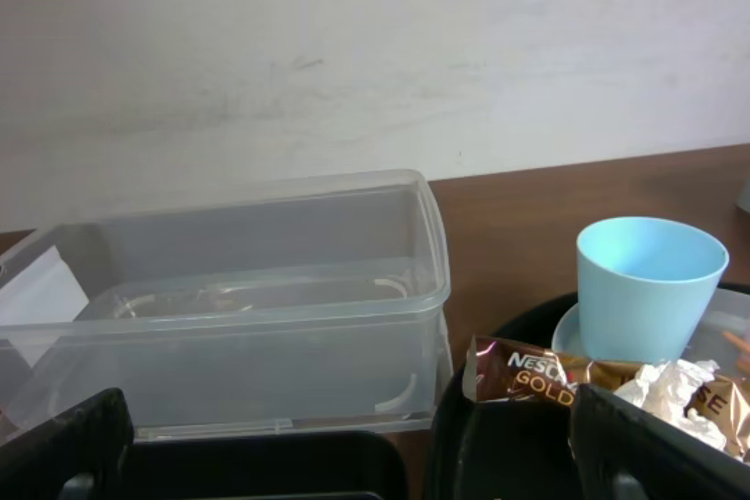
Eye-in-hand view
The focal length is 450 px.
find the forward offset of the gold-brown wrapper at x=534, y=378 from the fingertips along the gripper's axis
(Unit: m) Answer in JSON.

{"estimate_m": 0.126}

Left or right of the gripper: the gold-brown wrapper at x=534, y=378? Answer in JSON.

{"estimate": "right"}

